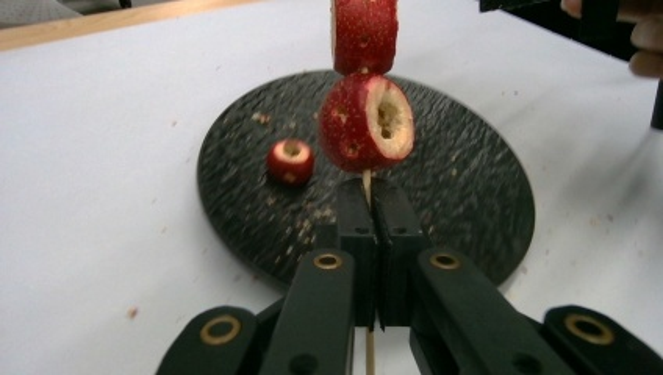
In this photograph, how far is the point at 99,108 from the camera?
258mm

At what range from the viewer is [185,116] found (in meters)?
0.26

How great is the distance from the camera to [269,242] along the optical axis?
0.17m

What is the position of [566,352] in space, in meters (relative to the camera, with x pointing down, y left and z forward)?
(0.026, -0.037, 0.053)

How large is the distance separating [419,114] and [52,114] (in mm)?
277

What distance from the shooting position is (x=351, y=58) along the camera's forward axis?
0.09 meters

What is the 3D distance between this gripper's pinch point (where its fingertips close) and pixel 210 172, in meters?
0.12

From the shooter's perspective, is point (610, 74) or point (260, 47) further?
point (610, 74)

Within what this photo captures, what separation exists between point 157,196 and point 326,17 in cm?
30.5

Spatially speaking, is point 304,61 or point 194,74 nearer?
point 194,74

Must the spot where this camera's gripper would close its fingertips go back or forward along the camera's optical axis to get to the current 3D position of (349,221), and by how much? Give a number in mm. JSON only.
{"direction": "back", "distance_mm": 32}

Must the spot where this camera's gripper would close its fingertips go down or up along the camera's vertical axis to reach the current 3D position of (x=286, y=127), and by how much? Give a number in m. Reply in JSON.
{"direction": "up", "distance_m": 0.051}

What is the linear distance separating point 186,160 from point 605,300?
0.27 meters

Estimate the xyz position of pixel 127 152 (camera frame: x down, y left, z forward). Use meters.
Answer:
(-0.024, 0.140, 0.231)

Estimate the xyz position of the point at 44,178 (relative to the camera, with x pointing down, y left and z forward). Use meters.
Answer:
(-0.006, 0.179, 0.209)

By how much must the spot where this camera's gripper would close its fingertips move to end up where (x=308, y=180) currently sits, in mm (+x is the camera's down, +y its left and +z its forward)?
(-12, 24, 104)

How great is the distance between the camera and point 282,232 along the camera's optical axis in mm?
183

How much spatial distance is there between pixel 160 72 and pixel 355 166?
281 millimetres

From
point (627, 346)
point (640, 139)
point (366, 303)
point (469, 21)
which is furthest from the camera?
point (469, 21)

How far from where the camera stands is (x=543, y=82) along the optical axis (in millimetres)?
355

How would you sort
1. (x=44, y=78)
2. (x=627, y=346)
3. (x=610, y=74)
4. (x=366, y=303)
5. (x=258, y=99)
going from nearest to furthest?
(x=627, y=346)
(x=366, y=303)
(x=258, y=99)
(x=44, y=78)
(x=610, y=74)

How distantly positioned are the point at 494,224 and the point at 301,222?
0.11 m

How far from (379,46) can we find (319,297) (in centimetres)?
6.2

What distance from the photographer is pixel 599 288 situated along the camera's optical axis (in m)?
0.20

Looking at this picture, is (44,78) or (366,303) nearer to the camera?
(366,303)

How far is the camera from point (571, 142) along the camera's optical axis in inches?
11.39

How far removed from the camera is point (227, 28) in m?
0.36
